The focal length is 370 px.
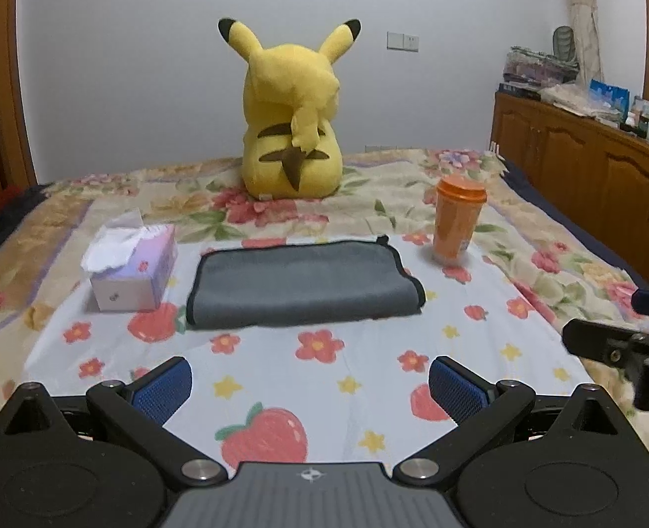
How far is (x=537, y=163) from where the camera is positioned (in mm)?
1567

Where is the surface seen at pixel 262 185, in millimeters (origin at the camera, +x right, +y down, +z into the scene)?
(-136, -173, 798)

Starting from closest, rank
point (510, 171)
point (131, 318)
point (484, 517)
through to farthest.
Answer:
1. point (484, 517)
2. point (131, 318)
3. point (510, 171)

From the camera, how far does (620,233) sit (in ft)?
3.598

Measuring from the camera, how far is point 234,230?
703 mm

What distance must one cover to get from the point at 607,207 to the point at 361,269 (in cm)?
127.8

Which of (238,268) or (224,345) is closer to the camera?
(224,345)

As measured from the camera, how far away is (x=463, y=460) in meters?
0.061

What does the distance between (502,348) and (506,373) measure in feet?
0.138

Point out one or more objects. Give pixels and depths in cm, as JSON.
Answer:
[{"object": "tissue box", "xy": [133, 269], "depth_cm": 42.8}, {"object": "orange lidded cup", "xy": [459, 219], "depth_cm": 53.6}, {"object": "yellow Pikachu plush", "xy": [295, 115], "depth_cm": 72.6}, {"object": "grey towel", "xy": [302, 286], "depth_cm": 48.8}, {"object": "light floral sheet", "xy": [359, 378], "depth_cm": 37.5}]

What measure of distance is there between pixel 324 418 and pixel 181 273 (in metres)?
0.322

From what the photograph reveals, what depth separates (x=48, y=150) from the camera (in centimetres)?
148.8

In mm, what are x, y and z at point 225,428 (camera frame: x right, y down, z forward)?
(-91, 152, 309)

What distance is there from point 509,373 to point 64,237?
80.9cm

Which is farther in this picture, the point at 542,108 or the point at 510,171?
the point at 542,108

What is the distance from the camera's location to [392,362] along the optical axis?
1.298 ft

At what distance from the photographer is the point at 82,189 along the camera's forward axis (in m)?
0.832

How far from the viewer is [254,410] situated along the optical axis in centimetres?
33.2
